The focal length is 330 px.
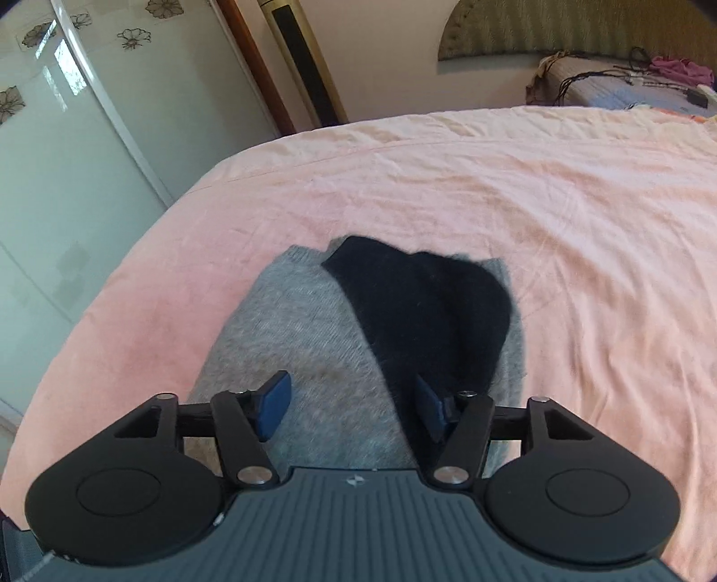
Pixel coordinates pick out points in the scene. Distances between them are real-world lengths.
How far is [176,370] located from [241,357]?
126 mm

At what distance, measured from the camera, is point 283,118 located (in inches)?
52.08

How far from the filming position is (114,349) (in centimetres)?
32.4

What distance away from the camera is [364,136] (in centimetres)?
48.6

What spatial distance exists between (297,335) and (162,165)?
0.94m

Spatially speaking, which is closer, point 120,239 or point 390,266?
point 390,266

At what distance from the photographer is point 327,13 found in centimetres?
90.3

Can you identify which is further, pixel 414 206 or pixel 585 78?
pixel 585 78

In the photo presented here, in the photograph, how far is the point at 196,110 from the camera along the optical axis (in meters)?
0.93

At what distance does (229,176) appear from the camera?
57.4 centimetres

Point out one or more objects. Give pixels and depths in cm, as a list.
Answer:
- folded grey knitted garment (309, 340): 18.8 cm
- pink bedsheet (559, 201): 25.2 cm

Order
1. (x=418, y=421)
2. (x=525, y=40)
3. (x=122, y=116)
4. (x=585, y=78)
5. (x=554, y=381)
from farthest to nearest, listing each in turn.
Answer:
(x=525, y=40)
(x=122, y=116)
(x=585, y=78)
(x=554, y=381)
(x=418, y=421)

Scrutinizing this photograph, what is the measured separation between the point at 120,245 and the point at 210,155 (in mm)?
483

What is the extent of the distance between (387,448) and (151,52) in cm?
123.6

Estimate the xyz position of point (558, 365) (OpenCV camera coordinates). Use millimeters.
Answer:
(119, 38, 166)

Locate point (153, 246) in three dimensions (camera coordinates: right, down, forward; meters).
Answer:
(-0.334, -0.089, 0.477)

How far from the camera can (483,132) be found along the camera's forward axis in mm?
386

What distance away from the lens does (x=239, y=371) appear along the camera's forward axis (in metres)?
0.18
